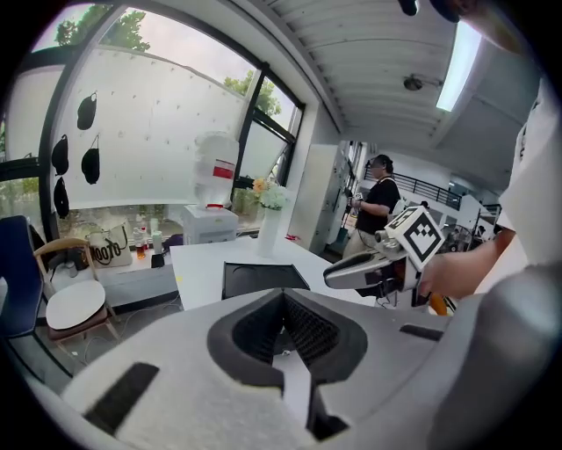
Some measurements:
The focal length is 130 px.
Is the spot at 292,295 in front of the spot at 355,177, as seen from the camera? Yes.
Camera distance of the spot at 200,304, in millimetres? ~290 millimetres.
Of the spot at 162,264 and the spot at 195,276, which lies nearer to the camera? The spot at 195,276.
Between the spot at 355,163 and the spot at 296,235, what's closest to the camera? The spot at 296,235.
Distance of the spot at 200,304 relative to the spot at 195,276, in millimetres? ~122 millimetres.
